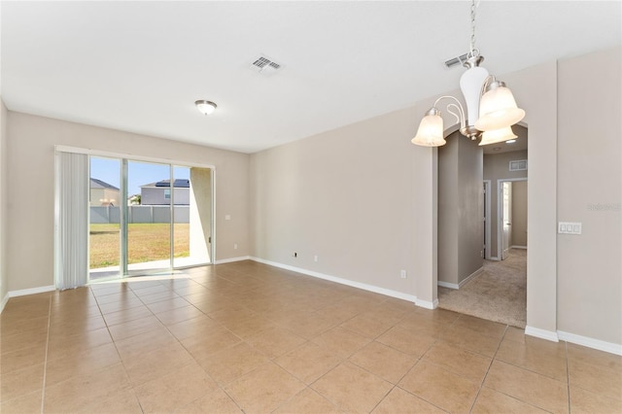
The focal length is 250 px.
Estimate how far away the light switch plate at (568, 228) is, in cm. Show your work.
Edges: (557, 227), (581, 228)
True size ≈ 25.3 cm
Size in the image = sqrt((581 - 557)^2 + (228 - 227)^2) = 24 px
Depth = focal length * true size / size in the image = 250 * 25.3 / 24 = 263.5 cm
